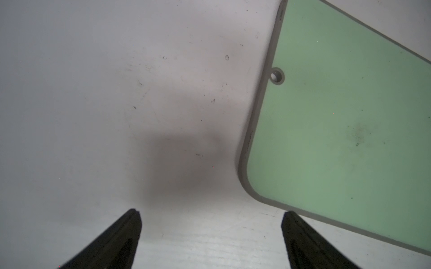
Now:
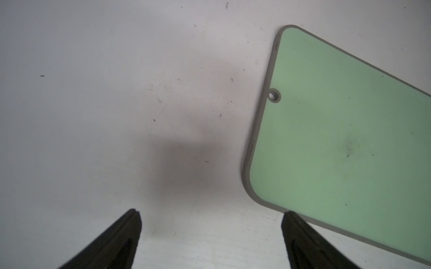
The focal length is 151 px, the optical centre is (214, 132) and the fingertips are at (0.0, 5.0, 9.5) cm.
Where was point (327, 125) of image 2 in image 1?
[336, 110]
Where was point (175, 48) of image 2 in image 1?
[158, 18]
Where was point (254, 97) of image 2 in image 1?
[253, 78]
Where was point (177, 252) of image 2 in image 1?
[165, 255]
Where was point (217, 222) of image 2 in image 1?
[210, 221]
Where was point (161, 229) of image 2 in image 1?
[148, 232]
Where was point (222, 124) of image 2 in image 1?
[215, 111]
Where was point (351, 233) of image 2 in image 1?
[355, 228]
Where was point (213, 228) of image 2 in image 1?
[206, 228]
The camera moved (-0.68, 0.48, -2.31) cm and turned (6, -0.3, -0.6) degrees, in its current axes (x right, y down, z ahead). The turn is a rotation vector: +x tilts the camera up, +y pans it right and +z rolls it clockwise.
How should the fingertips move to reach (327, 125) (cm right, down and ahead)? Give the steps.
In image 1: (336, 110)
Lens distortion: small
Corrected for the turn = (336, 110) rotated by (-6, 0.3, 0.6) degrees = (336, 127)
Parallax in x = 336 - 327 = 9 px, too small to triangulate
Estimated depth ~ 19.6 cm
Right of the camera ~ 14.8 cm
Down from the camera ~ -0.8 cm
Offset = (right, down, depth) - fingertips = (14.8, -0.8, 19.6) - (0.0, 5.0, 9.5) = (14.8, -5.8, 10.1) cm
Would the fingertips close on that exact spot? no
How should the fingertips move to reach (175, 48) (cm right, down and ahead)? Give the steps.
In image 1: (158, 18)
Lens distortion: small, but non-square pixels can throw off triangulation
Estimated depth ~ 18.3 cm
Right of the camera ~ -4.7 cm
Down from the camera ~ -9.5 cm
Offset = (right, down, depth) - fingertips = (-4.7, -9.5, 18.3) - (0.0, 5.0, 9.5) = (-4.7, -14.5, 8.8) cm
Would the fingertips close on that exact spot? no
